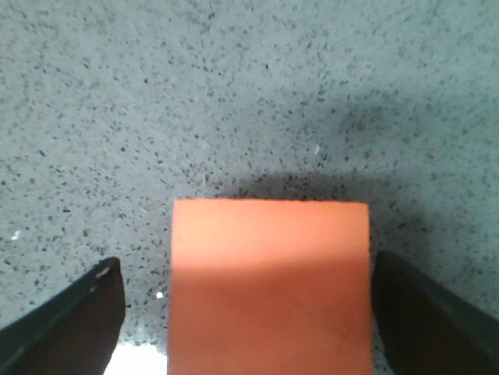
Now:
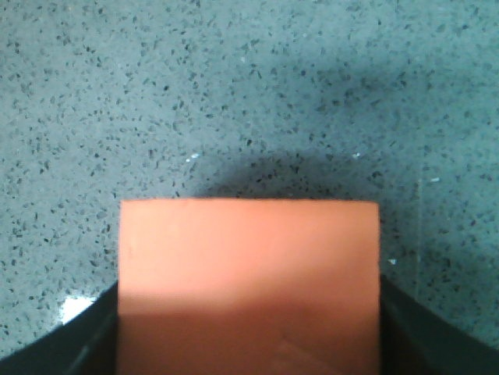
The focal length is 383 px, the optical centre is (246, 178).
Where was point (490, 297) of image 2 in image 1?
out of view
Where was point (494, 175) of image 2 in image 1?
out of view
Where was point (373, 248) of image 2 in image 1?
moved
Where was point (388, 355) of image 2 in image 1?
on the gripper
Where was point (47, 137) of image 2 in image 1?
out of view
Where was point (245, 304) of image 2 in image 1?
moved
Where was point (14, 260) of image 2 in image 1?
out of view
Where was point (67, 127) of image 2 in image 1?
out of view
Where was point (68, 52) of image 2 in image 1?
out of view
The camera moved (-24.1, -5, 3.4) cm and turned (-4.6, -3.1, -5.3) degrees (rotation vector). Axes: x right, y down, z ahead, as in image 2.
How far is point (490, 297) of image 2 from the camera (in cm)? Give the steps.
Same point in image 1: out of view, so can't triangulate
Depth ≈ 15.2 cm
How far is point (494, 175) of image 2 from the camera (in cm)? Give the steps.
Same point in image 1: out of view, so can't triangulate
Depth ≈ 15.7 cm
